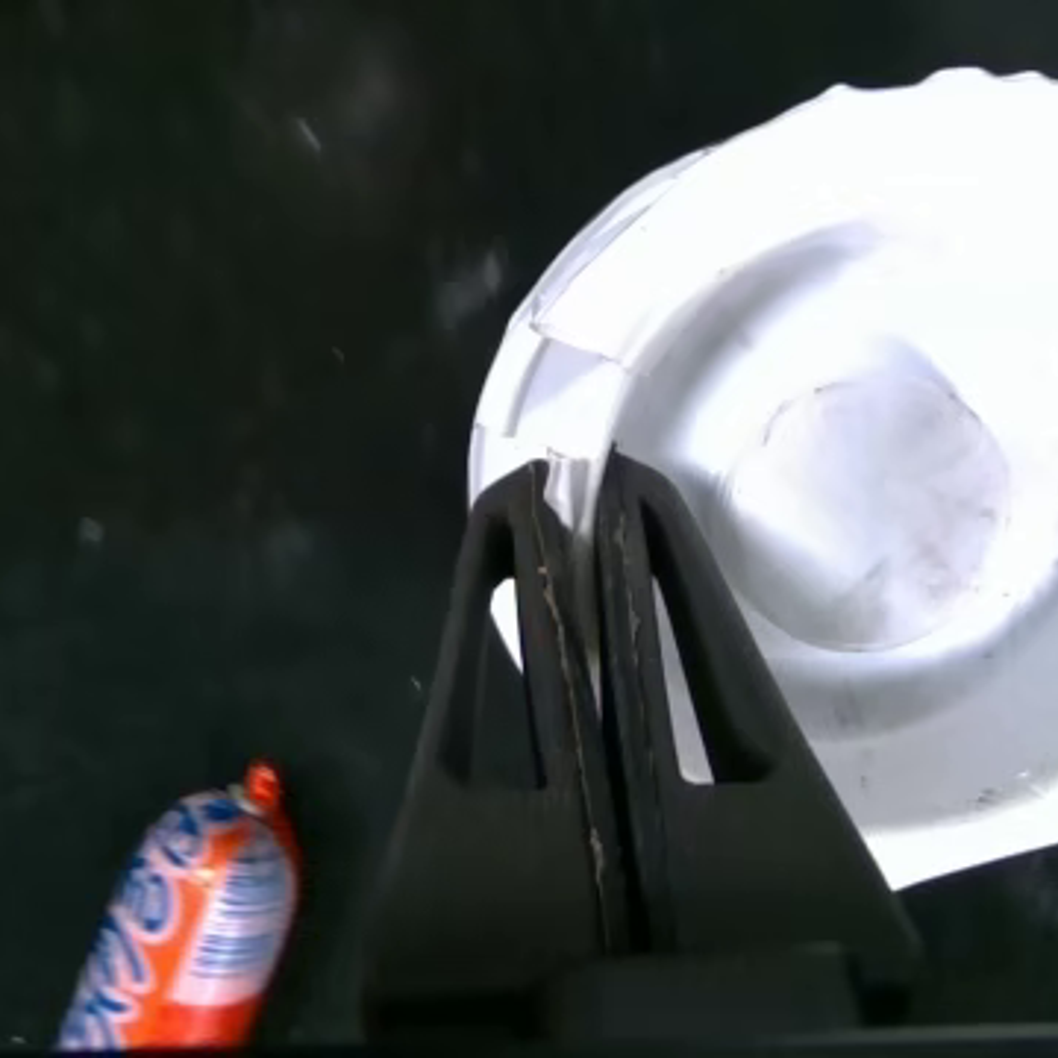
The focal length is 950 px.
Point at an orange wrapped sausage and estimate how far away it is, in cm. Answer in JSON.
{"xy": [186, 933], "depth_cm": 14.5}
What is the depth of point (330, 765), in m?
0.168
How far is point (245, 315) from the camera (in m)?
0.157
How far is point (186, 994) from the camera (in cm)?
14.7
